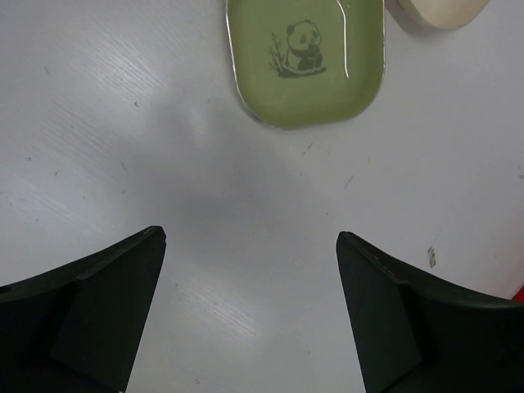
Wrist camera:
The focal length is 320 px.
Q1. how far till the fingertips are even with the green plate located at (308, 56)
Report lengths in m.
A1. about 0.220 metres

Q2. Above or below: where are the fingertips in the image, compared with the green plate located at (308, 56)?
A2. below

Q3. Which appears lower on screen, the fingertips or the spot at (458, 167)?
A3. the fingertips

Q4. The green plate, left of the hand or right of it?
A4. right

